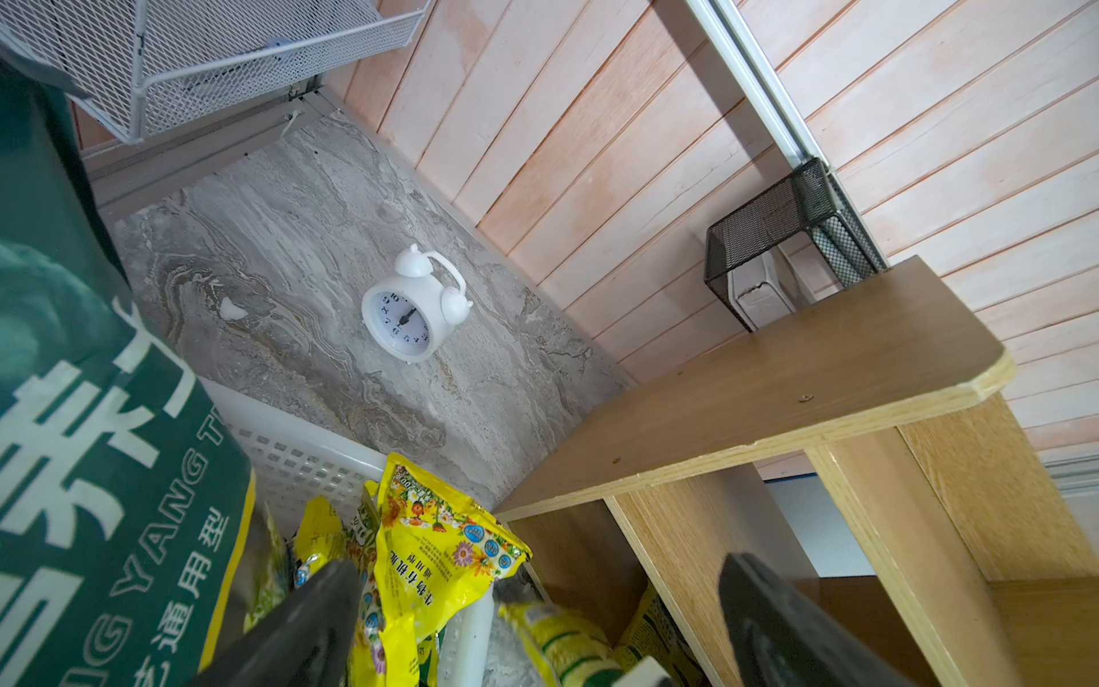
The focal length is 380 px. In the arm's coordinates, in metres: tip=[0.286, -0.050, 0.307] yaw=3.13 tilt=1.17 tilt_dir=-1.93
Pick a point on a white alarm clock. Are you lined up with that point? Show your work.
White alarm clock: at (414, 311)
Spot straight below the gripper: (292, 601)
Gap right in the image ≈ 0.023 m
Gap up in the image ≈ 0.227 m
Image right, in the arm's axes = (cos(yaw), sin(yaw)) = (cos(3.13), sin(3.13)) = (-1.000, 0.012)
Image up, in the arm's axes = (-sin(yaw), cos(yaw)) = (-0.012, -1.000)
Move = gap right * image right + gap up * image up = 0.023 * (-1.000, 0.012) + 0.227 * (-0.012, -1.000) = (-0.026, -0.227) m
New position = tip + move = (0.286, -0.050) + (-0.026, -0.227) = (0.260, -0.277) m
Distance to move = sqrt((-0.026)^2 + (-0.227)^2) = 0.228 m
Lined up (within 0.02 m)? 0.228 >= 0.02, so no
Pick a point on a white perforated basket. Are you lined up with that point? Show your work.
White perforated basket: at (307, 464)
Spot straight below the gripper: (292, 601)
Gap right in the image ≈ -0.030 m (measured parallel to the ground, though from here the point appears right of the landing spot)
Gap up in the image ≈ 0.070 m
Image right, in the arm's axes = (cos(yaw), sin(yaw)) = (cos(3.13), sin(3.13)) = (-1.000, 0.012)
Image up, in the arm's axes = (-sin(yaw), cos(yaw)) = (-0.012, -1.000)
Move = gap right * image right + gap up * image up = -0.030 * (-1.000, 0.012) + 0.070 * (-0.012, -1.000) = (0.029, -0.070) m
New position = tip + move = (0.286, -0.050) + (0.029, -0.070) = (0.315, -0.120) m
Distance to move = sqrt(0.029^2 + (-0.070)^2) = 0.076 m
Lined up (within 0.02 m)? 0.076 >= 0.02, so no
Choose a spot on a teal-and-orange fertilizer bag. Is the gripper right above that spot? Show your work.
Teal-and-orange fertilizer bag: at (135, 525)
Spot straight below the gripper: (292, 601)
Gap right in the image ≈ -0.082 m
Gap up in the image ≈ 0.009 m
Image right, in the arm's axes = (cos(yaw), sin(yaw)) = (cos(3.13), sin(3.13)) = (-1.000, 0.012)
Image up, in the arm's axes = (-sin(yaw), cos(yaw)) = (-0.012, -1.000)
Move = gap right * image right + gap up * image up = -0.082 * (-1.000, 0.012) + 0.009 * (-0.012, -1.000) = (0.082, -0.010) m
New position = tip + move = (0.286, -0.050) + (0.082, -0.010) = (0.368, -0.060) m
Distance to move = sqrt(0.082^2 + (-0.010)^2) = 0.083 m
Lined up (within 0.02 m)? 0.083 >= 0.02, so no
